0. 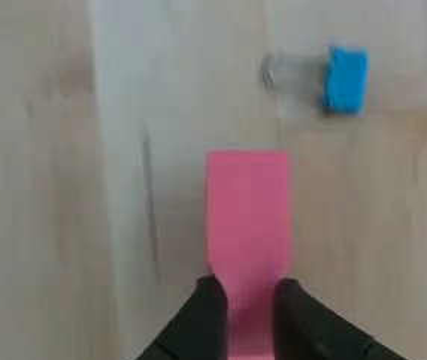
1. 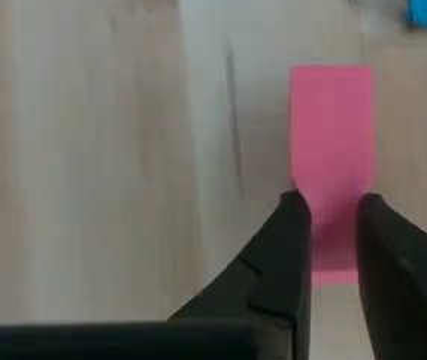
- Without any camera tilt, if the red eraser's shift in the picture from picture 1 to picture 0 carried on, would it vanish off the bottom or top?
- Bottom.
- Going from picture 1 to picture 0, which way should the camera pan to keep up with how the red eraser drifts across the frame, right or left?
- Left.
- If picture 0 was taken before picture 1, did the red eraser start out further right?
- No.
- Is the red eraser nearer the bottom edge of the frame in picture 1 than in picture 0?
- No.
